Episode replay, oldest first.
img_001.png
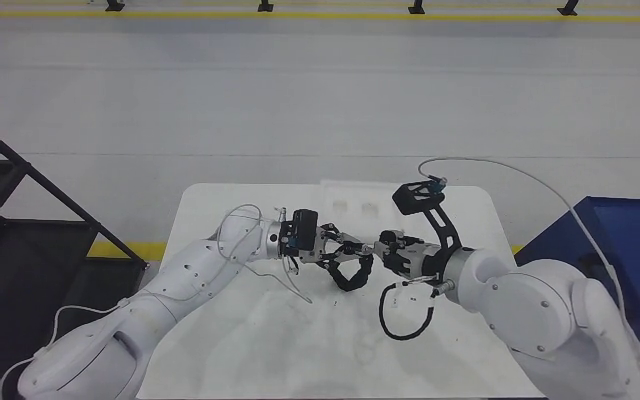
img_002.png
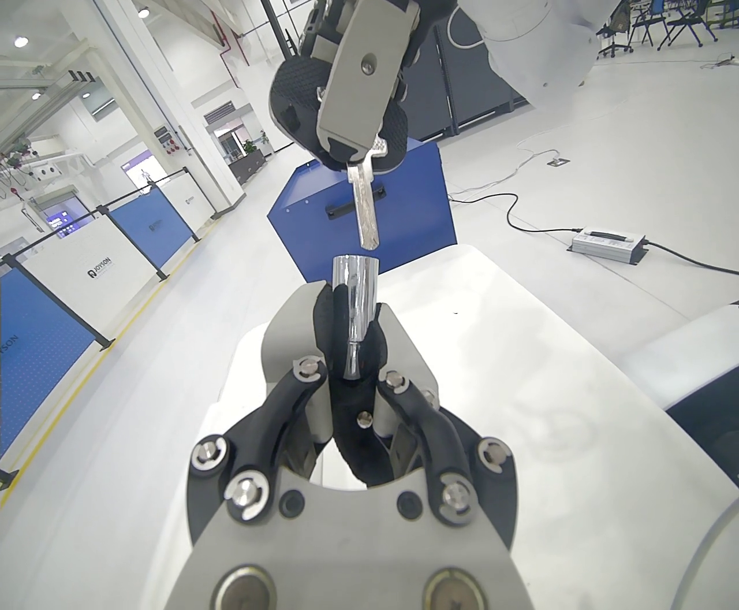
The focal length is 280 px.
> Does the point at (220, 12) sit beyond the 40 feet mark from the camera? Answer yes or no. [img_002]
No
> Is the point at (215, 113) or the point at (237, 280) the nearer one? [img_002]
The point at (237, 280)
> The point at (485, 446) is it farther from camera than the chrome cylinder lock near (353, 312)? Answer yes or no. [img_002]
No
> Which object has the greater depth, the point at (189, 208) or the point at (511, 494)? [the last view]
The point at (189, 208)
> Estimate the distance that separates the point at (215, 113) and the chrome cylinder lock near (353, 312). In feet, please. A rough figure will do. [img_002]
Roughly 28 feet
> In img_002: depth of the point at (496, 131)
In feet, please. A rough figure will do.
Roughly 11 feet
